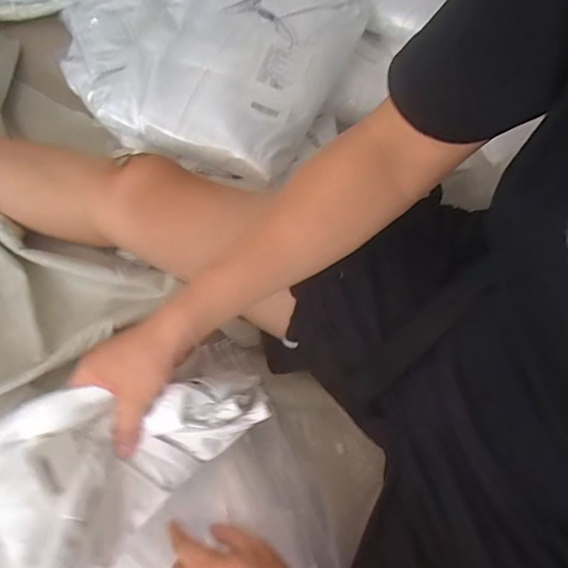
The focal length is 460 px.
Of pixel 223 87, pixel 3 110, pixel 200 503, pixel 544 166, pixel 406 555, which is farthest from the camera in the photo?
pixel 3 110

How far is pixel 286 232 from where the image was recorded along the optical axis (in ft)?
1.458

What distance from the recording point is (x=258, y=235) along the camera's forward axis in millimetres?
446

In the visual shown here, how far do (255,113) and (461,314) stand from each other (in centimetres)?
37.7

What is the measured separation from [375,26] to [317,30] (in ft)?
0.411

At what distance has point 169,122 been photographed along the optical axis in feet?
2.091

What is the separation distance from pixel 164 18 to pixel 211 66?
0.140 metres

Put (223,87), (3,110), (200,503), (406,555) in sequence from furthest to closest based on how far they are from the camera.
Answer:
1. (3,110)
2. (223,87)
3. (200,503)
4. (406,555)

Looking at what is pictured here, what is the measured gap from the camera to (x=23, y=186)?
1.920ft

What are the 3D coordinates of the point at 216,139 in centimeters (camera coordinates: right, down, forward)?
(-9.4, -18.5, 62.6)

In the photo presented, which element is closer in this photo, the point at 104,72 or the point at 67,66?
the point at 104,72

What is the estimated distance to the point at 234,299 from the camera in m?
0.446

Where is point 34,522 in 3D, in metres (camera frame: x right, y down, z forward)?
(-0.229, 0.219, 0.373)

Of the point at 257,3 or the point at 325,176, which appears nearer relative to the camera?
the point at 325,176

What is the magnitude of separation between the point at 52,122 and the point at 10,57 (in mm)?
146

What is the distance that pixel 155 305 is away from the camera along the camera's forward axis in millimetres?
534

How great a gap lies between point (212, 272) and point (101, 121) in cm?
37.2

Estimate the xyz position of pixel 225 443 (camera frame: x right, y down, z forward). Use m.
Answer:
(-0.063, 0.170, 0.469)

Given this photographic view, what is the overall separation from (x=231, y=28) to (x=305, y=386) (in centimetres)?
49.9

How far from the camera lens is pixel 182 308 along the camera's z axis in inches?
16.93

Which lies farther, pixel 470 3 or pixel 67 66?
pixel 67 66

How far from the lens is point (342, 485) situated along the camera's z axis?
0.543 metres

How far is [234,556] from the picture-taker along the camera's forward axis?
0.377 meters
